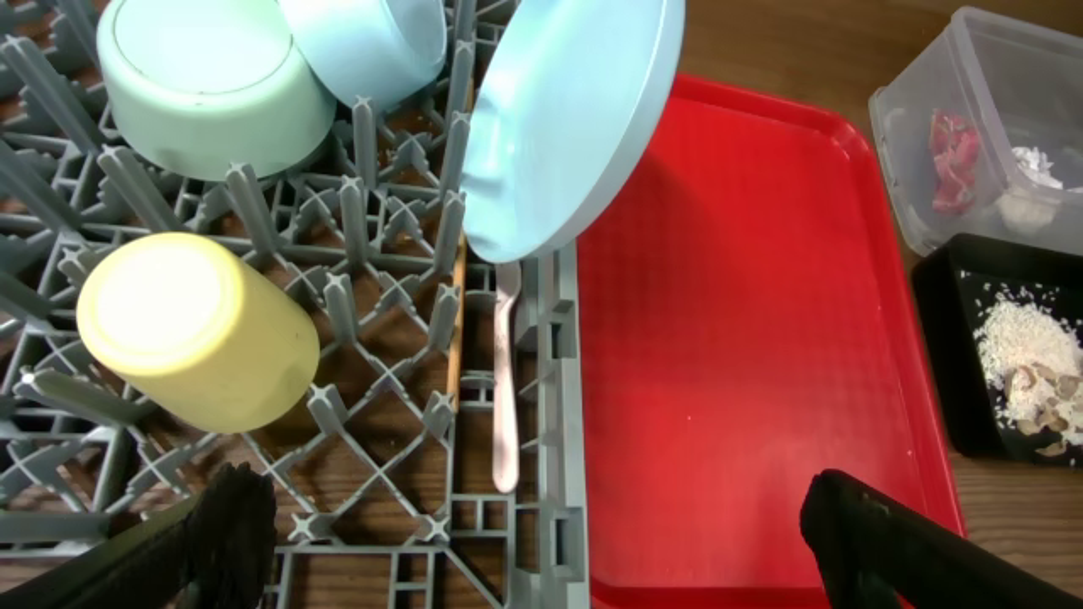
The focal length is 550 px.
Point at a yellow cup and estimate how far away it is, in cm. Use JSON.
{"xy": [193, 330], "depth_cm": 19.7}
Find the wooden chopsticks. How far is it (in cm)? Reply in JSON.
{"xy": [456, 354], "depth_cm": 31.4}
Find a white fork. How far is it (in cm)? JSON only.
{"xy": [505, 398], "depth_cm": 31.5}
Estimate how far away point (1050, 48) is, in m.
0.480
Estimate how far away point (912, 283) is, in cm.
46.8
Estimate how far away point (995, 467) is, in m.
0.420
